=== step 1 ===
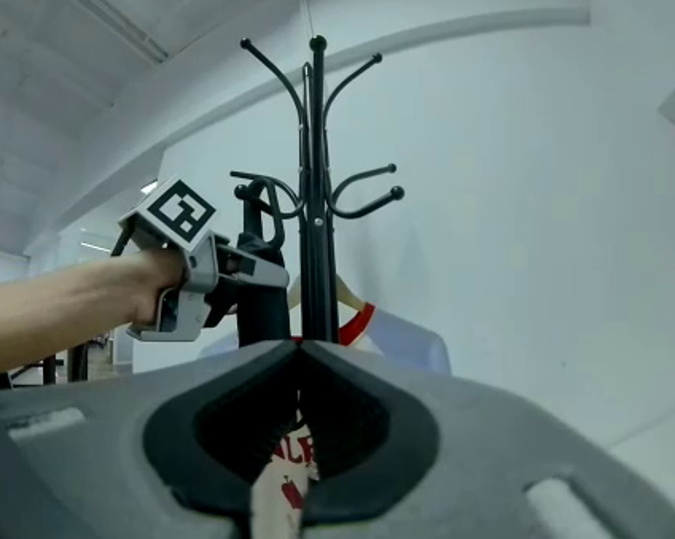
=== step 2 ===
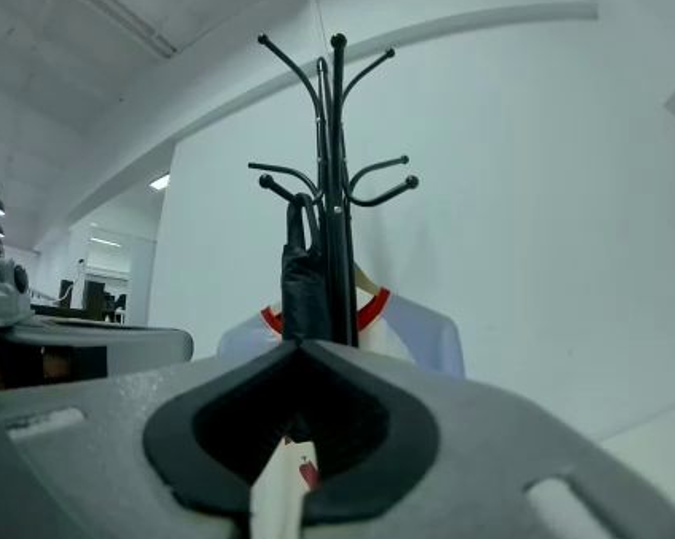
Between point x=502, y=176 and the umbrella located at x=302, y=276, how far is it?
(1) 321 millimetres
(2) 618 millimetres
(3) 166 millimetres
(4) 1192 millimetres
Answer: 2
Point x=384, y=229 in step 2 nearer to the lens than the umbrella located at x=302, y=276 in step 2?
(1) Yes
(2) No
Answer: 2
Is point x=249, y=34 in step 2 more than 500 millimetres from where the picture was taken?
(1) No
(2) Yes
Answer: 2
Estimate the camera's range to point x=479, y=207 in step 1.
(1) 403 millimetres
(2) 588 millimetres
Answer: 2
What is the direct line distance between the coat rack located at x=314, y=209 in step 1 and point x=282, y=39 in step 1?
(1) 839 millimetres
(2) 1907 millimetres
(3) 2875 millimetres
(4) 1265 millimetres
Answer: 4
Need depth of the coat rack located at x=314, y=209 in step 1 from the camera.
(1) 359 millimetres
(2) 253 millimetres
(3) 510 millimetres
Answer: 1
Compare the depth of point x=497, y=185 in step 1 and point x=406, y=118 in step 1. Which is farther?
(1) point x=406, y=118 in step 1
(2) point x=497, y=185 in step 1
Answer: 1
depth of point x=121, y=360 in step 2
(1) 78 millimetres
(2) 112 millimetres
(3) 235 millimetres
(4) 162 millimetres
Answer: 1
